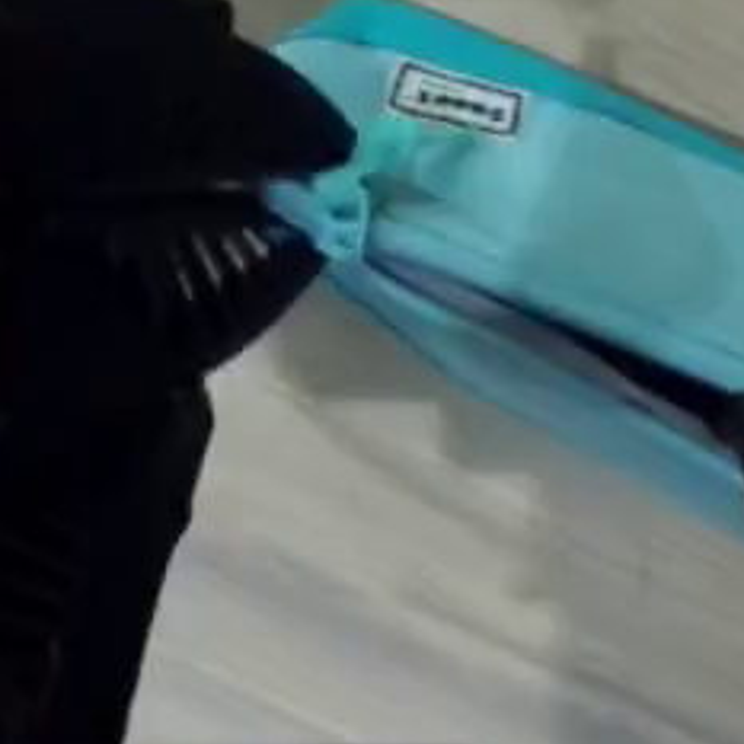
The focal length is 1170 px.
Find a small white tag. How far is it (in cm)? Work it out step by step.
Pixel: (442, 97)
Edges: (393, 83), (520, 118)
Apparent size = √((520 - 393)² + (118 - 83)²) = 132 px
Real size ≈ 3.2 cm
Distance from the camera = focal length · real size / apparent size = 1170 · 3.2 / 132 = 28.4 cm
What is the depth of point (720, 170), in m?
0.301
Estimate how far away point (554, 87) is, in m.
0.308
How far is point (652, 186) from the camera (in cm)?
28.5
